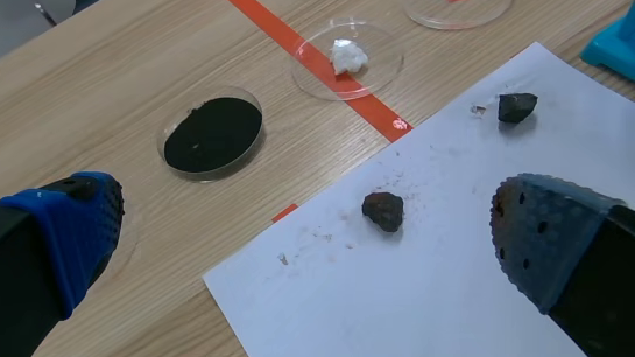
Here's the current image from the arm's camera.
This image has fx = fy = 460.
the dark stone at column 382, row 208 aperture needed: 24 mm
